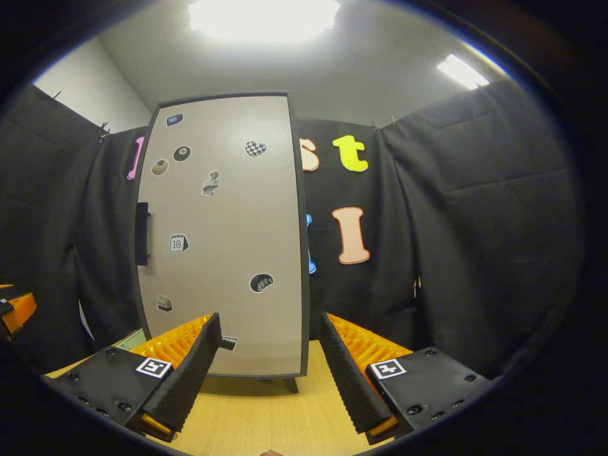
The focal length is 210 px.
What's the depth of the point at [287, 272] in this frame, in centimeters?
approx. 37.5cm
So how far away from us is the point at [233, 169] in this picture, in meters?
approx. 0.379m
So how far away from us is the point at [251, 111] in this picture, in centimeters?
approx. 39.9cm
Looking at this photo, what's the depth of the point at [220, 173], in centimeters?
approx. 37.4cm
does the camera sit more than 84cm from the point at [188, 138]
no
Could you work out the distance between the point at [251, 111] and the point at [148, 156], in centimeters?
approx. 27.6cm
